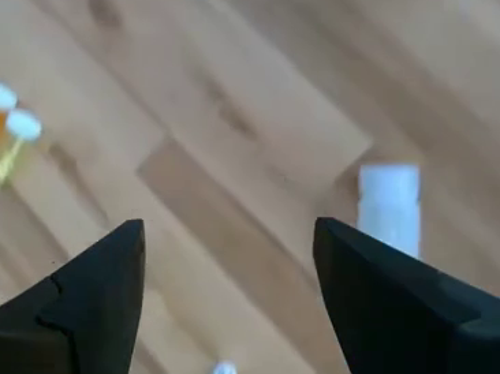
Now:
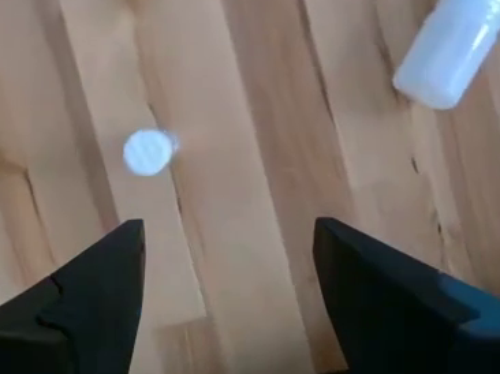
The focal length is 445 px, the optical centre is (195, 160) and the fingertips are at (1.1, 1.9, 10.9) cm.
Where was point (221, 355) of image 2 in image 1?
out of view
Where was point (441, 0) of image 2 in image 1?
[362, 190]
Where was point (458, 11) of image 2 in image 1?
[378, 195]
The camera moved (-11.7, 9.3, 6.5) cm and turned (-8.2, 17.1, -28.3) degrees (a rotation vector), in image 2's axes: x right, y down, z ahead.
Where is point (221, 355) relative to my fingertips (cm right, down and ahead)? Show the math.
Match in image 1: out of view, so can't triangulate
Depth ~ 26.3 cm
Right of the camera = (x - centre x) * depth / focal length = (221 - 195) * 26.3 / 445 = 1.5 cm
Down from the camera = (y - centre y) * depth / focal length = (355 - 160) * 26.3 / 445 = 11.5 cm
From the fingertips = (right, down, depth) - fingertips = (1.5, 11.5, 26.3) - (1.1, 1.9, 10.9) = (0.4, 9.6, 15.4) cm
Would closing now pinch that exact spot? no
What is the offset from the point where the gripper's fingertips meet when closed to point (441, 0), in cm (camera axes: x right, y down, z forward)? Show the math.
Match in image 1: (362, 190)
Lens distortion: small
Corrected for the turn = (362, 190) rotated by (8.2, -17.1, 28.3) degrees = (210, 168)
Parallax in x = 210 - 441 = -231 px
Pixels from centre = 210 - 195 = 15 px
Depth = (focal length * move right - pixels from centre * move ahead) / parallax = (445 * (-11.7) - 15 * 6.5) / (-231) = (-5206.5 - 97.5) / (-231) = -5304 / (-231) = 23.0 cm
Right of the camera ~ 12.9 cm
Down from the camera ~ -8.4 cm
From the fingertips = (right, down, depth) - fingertips = (12.9, -8.4, 23.0) - (1.1, 1.9, 10.9) = (11.8, -10.3, 12.1) cm
Would closing now pinch that exact spot? no
